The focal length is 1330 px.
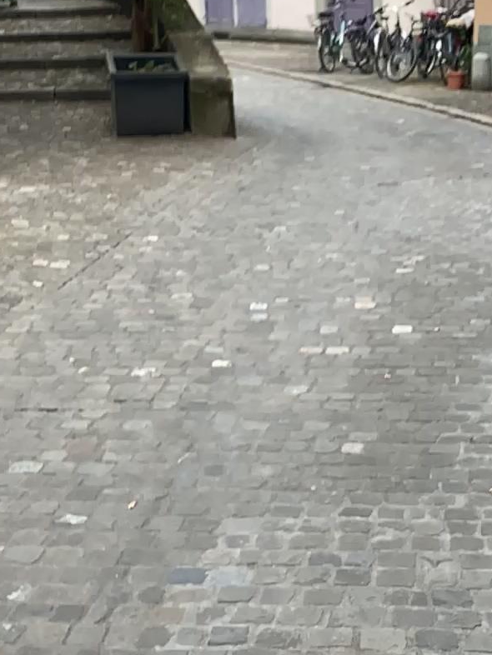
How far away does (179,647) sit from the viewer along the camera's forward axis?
297 cm

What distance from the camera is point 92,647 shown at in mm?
2991

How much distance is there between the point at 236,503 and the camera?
3711 mm

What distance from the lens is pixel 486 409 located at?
4429 millimetres

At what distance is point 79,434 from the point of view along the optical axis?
14.2ft

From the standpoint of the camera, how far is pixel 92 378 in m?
4.93
